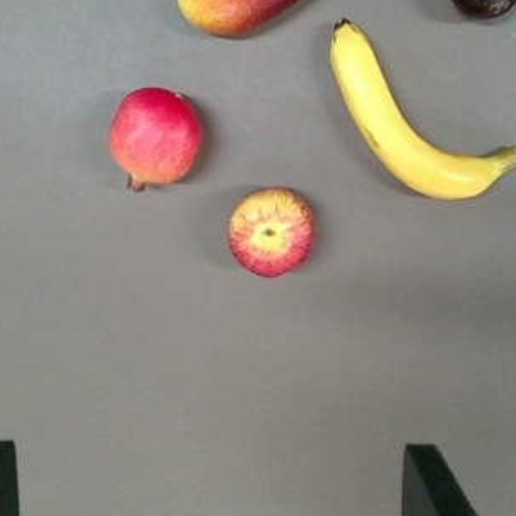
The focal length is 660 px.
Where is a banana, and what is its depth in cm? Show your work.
Location: (406, 131)
Edges: (331, 68), (489, 187)
Span in the image = sqrt((489 - 331)^2 + (187 - 68)^2) = 198 px
Physical span: about 16.6 cm
Depth = focal length * physical span / span in the image = 660 * 16.6 / 198 = 55.3 cm
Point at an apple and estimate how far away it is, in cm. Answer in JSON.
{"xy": [269, 232], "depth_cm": 53.0}
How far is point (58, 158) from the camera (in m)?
0.602
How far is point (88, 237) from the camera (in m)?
0.612
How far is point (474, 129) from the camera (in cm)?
56.6
